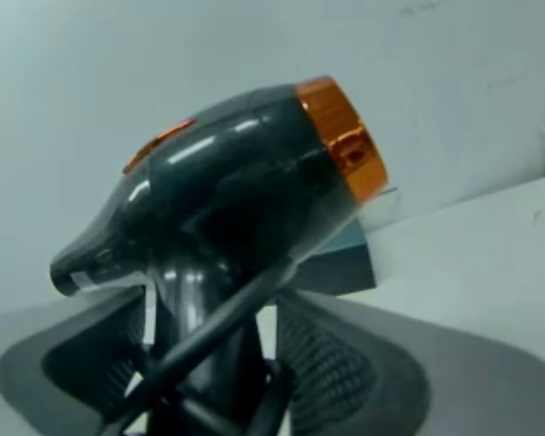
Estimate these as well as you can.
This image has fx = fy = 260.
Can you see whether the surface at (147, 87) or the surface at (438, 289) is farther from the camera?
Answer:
It's the surface at (147, 87).
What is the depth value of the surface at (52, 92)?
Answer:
About 16.9 inches from the camera.
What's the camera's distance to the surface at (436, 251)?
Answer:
14.4 inches from the camera.
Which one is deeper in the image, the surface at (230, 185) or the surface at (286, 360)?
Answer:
The surface at (286, 360) is more distant.
